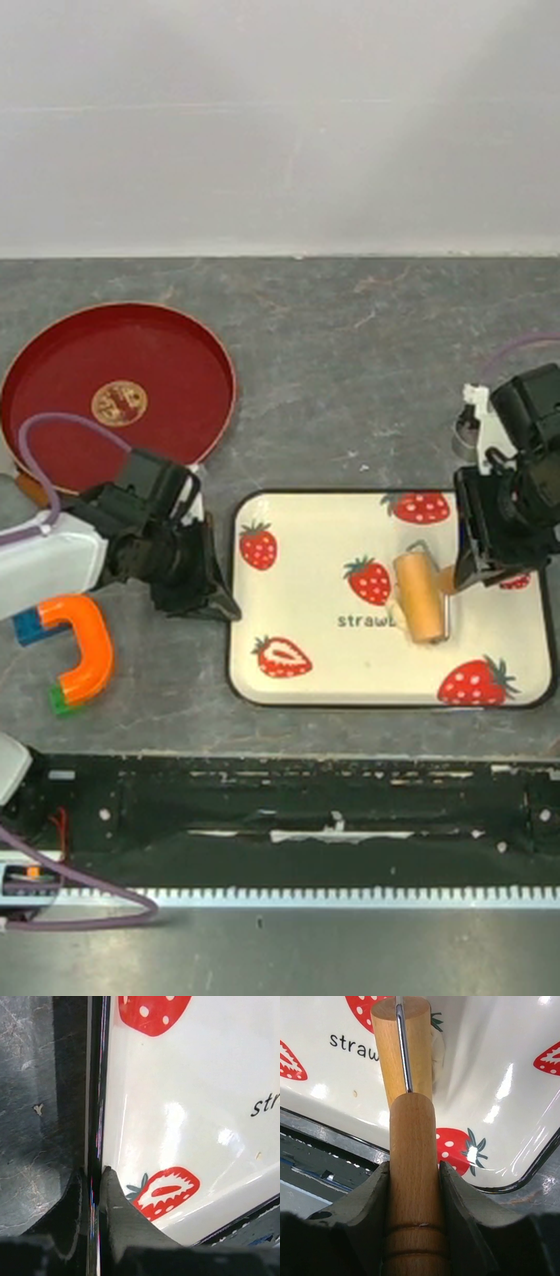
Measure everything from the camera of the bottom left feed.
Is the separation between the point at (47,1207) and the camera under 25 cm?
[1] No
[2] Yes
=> [2]
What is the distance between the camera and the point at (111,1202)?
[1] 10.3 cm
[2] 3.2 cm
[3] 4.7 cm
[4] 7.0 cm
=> [1]
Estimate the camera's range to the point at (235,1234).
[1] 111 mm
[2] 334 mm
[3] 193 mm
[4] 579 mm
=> [2]
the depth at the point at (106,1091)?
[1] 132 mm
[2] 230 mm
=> [1]
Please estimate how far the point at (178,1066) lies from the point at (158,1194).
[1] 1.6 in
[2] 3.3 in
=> [2]
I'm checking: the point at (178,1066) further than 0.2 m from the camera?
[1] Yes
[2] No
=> [2]
